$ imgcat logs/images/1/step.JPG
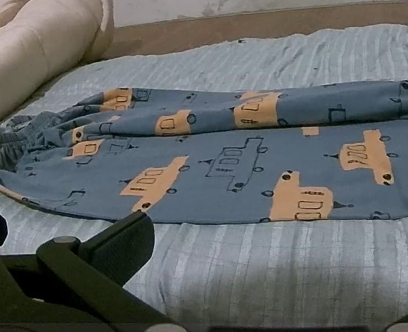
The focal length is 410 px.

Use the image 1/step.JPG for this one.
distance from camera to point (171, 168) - 366 mm
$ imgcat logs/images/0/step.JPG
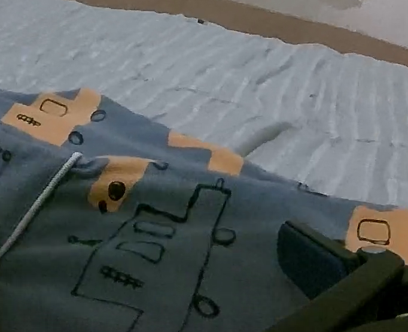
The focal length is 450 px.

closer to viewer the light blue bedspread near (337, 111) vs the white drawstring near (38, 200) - The white drawstring
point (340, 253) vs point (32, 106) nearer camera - Point (340, 253)
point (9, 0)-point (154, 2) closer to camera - Point (9, 0)
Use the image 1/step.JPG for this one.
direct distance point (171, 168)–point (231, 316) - 181 mm
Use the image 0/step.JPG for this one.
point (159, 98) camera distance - 339 mm
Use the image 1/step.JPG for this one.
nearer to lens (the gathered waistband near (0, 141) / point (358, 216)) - Point (358, 216)
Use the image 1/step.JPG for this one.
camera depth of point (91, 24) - 1037 mm
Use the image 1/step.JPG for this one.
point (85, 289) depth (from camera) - 77 mm
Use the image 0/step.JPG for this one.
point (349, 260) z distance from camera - 104 mm
